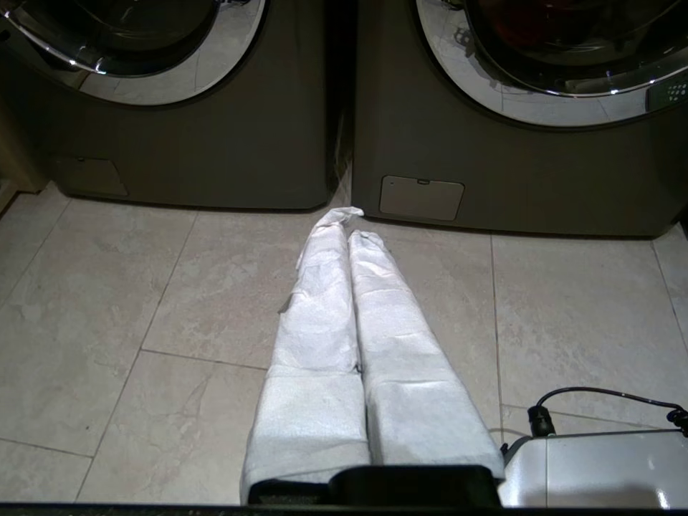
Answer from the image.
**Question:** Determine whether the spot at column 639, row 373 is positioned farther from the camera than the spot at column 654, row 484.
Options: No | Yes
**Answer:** Yes

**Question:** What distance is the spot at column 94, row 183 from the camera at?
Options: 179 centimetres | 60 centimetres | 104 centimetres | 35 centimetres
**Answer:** 104 centimetres

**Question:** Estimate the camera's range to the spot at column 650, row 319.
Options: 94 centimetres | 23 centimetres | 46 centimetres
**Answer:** 94 centimetres

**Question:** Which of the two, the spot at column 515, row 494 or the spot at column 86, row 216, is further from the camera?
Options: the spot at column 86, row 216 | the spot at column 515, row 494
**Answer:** the spot at column 86, row 216

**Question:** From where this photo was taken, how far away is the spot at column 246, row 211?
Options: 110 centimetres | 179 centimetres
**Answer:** 110 centimetres

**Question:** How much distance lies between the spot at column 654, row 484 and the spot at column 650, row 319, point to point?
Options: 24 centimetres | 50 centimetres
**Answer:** 50 centimetres

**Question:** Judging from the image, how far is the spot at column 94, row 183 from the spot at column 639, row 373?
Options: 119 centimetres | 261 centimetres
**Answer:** 119 centimetres

